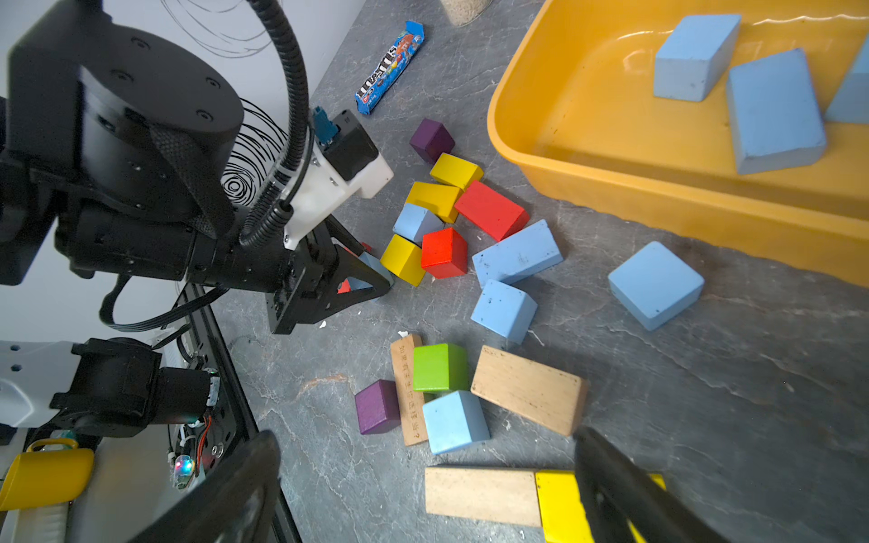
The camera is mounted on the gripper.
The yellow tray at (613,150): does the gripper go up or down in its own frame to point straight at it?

Go up.

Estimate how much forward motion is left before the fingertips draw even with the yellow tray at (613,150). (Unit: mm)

Estimated 169 mm.

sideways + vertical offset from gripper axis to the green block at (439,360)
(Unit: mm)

Move 8 mm to the right and 60 mm down.

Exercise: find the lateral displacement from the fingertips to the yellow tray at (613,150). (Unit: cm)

Estimate: 13.3 cm to the right.

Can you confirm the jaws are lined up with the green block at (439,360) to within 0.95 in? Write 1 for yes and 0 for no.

0

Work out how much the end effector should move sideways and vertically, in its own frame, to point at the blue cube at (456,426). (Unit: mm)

Aligning the claw with the blue cube at (456,426) in the gripper frame takes 19 mm to the right and 79 mm down.

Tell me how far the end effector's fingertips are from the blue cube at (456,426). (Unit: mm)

It's 105 mm.

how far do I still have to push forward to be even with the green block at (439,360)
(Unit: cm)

10.1 cm.

